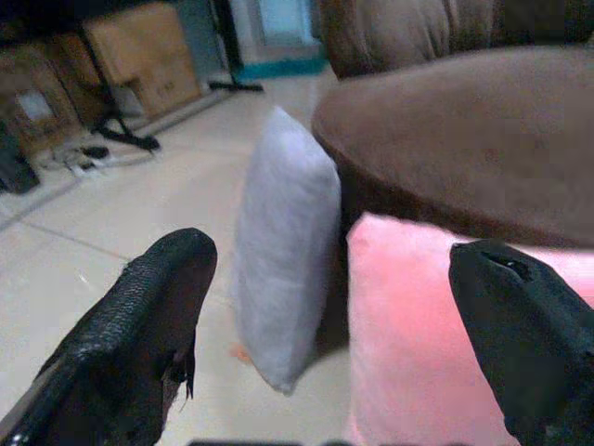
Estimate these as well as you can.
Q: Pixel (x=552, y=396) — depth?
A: 6.5cm
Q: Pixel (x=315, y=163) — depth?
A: 46.4cm
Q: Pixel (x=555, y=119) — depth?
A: 41.1cm
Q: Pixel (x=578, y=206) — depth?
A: 34.7cm
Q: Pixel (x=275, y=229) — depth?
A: 50.6cm
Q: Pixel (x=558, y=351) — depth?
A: 6.3cm
